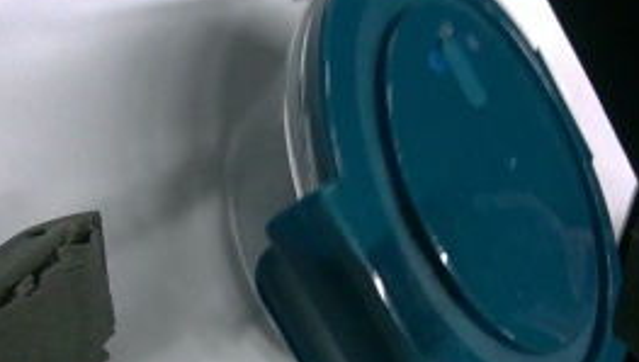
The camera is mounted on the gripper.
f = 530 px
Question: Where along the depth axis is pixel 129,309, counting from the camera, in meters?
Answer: 0.135

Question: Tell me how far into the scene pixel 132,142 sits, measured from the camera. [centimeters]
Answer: 15.3

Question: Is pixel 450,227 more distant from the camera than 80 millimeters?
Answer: yes

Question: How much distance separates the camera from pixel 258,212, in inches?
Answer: 6.7

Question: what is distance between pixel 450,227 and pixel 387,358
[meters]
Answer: 0.037

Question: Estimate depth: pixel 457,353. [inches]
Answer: 4.3

